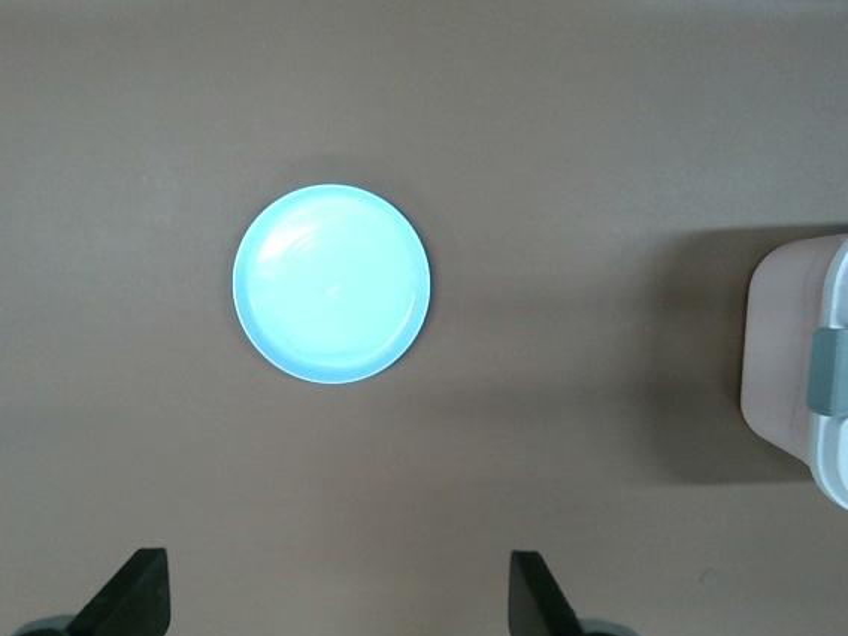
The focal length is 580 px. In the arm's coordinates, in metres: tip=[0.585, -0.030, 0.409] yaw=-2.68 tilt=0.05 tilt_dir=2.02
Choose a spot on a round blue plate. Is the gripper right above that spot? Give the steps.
Round blue plate: at (332, 269)
Where the gripper would land: (364, 371)
Gap right in the picture ≈ -0.029 m
Gap up in the picture ≈ 0.099 m
Picture right, in the arm's axes = (cos(yaw), sin(yaw)) = (cos(-2.68), sin(-2.68)) = (-0.895, -0.445)
Picture up, in the arm's axes = (-sin(yaw), cos(yaw)) = (0.445, -0.895)
Move = gap right × picture right + gap up × picture up = -0.029 × (-0.895, -0.445) + 0.099 × (0.445, -0.895) = (0.070, -0.076) m
New position = tip + move = (0.585, -0.030) + (0.070, -0.076) = (0.655, -0.106) m
Length of the move = √(0.070² + (-0.076)²) = 0.103 m
Lined up (within 0.02 m)? 0.103 ≥ 0.02, so no
